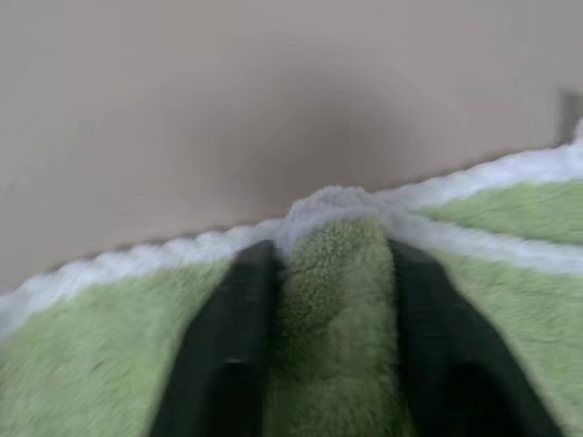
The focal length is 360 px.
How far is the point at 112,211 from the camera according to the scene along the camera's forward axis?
10.6 centimetres

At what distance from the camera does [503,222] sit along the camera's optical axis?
10.3 cm

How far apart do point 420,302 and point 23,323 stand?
9.6cm

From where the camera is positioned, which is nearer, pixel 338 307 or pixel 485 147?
pixel 338 307

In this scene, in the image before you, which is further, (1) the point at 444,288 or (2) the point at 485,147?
(2) the point at 485,147

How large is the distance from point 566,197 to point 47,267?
0.15 m

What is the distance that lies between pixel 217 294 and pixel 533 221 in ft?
0.30

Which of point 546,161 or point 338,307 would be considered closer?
point 338,307

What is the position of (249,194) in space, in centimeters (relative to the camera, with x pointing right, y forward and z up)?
(-1.3, 10.7, 0.8)

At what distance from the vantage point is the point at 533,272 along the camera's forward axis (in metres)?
0.10

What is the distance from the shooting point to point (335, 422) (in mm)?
65

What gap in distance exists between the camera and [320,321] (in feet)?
0.24

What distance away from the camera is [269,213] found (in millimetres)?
106

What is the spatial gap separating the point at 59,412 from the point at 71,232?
4.8cm

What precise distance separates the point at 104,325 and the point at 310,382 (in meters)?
0.06

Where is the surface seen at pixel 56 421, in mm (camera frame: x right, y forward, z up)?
(-56, 84, -48)

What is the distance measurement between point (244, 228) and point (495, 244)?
71 mm

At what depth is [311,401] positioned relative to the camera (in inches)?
2.68

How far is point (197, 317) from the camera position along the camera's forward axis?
0.07 m

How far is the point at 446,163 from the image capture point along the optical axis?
116 mm

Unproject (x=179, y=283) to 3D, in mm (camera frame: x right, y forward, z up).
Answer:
(-29, 94, -17)
